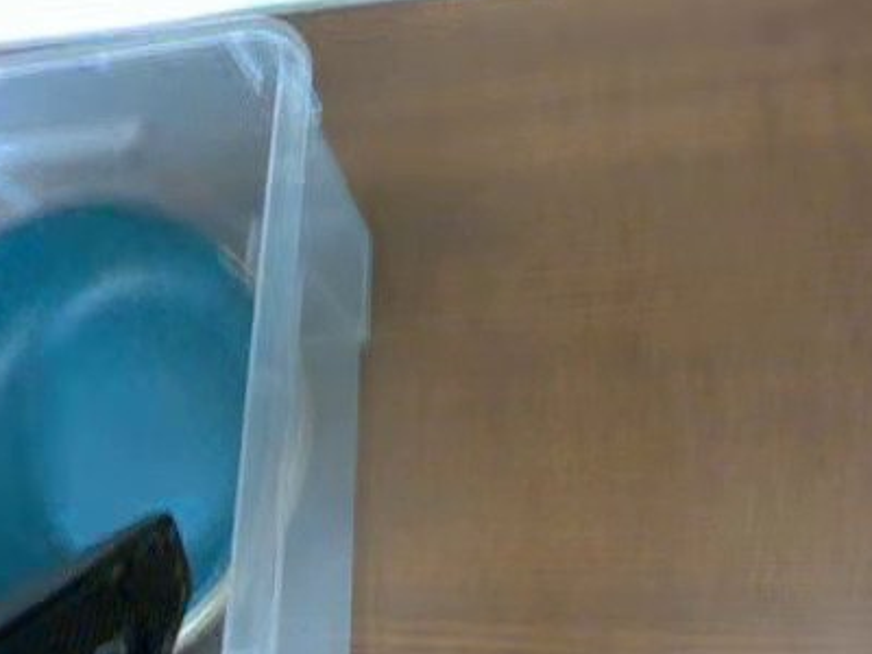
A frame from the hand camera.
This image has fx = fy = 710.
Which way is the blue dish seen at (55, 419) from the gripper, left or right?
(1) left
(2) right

1

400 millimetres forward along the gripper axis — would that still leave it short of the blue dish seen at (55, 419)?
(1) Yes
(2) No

2

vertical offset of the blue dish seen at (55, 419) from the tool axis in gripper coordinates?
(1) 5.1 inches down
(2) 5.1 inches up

1

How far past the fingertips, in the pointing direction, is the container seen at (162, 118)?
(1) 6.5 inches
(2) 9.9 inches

2

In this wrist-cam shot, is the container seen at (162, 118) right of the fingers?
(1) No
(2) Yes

1

